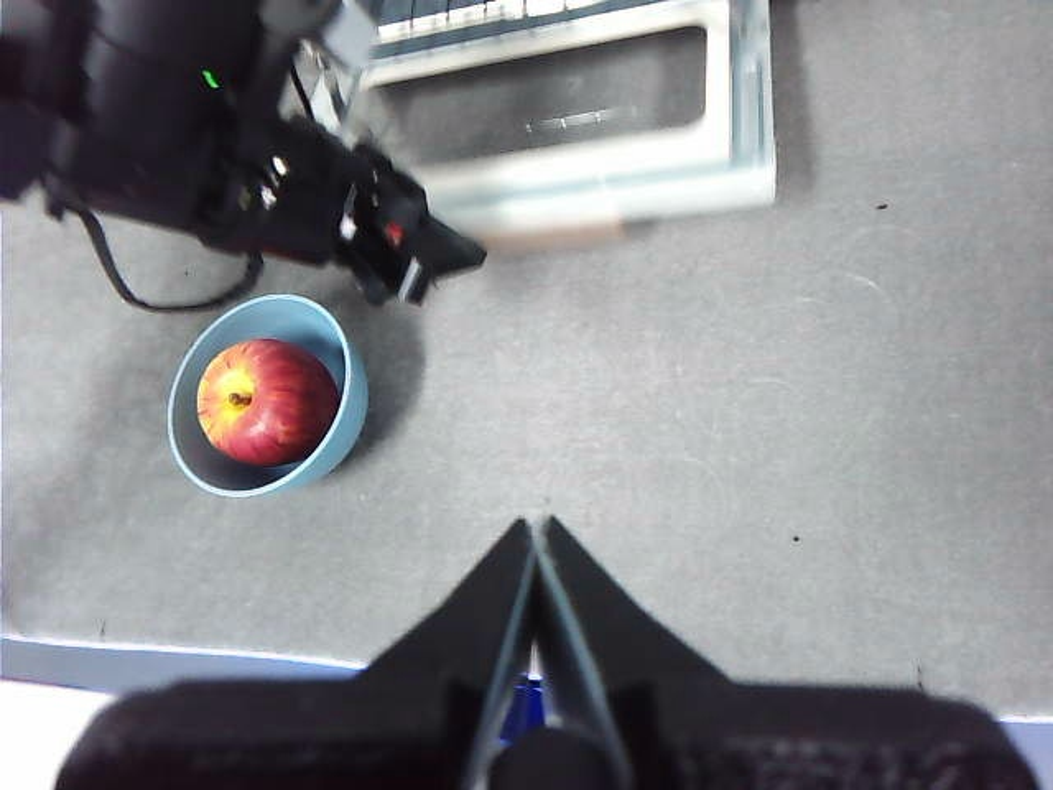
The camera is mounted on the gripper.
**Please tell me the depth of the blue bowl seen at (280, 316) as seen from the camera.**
Around 450 mm.

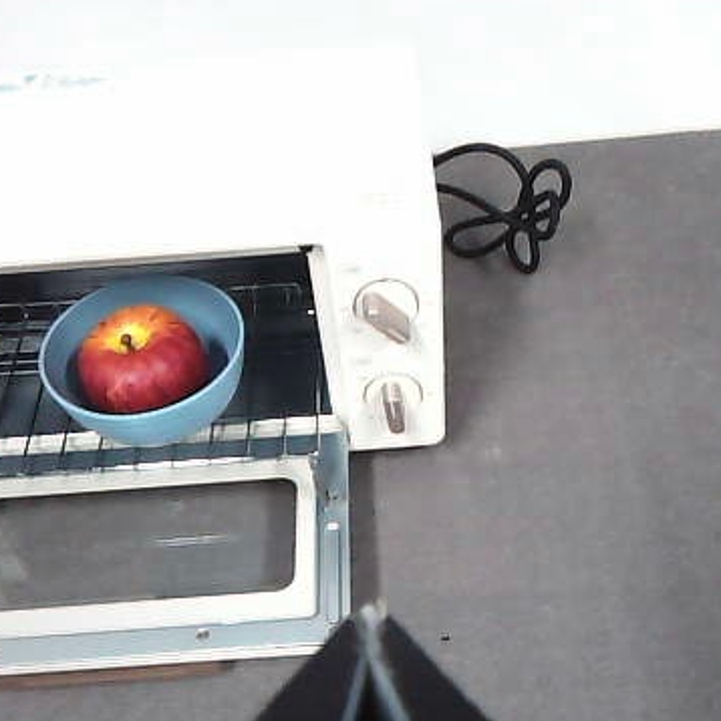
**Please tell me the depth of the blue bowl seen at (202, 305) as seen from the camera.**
Around 558 mm.

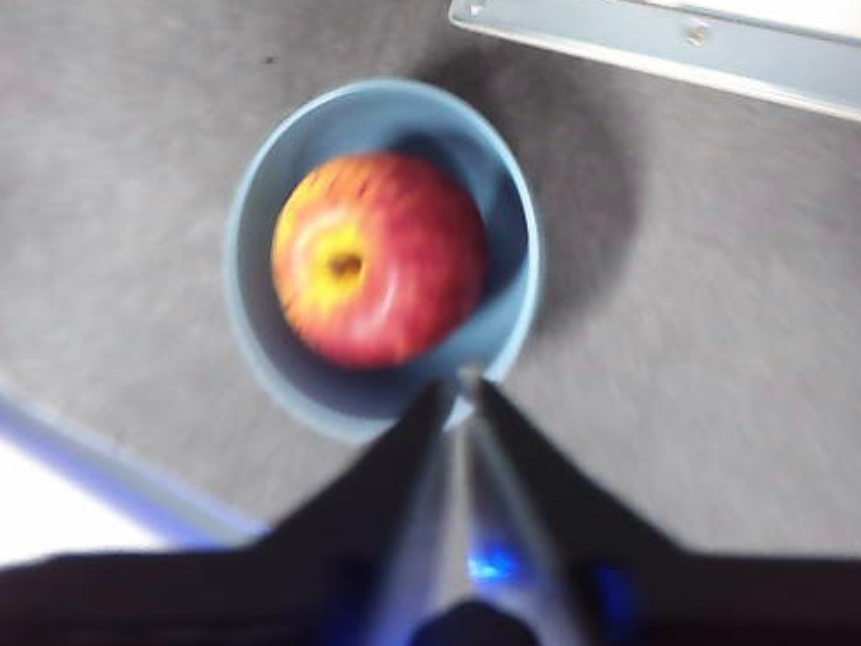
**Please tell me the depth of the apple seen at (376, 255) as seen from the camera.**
Around 258 mm.

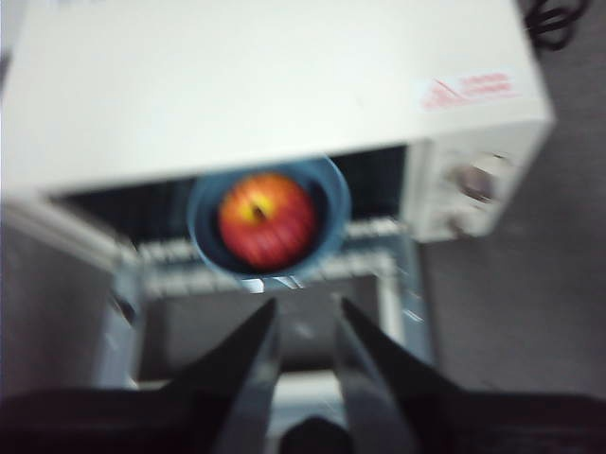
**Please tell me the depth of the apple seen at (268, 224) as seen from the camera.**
Around 302 mm.

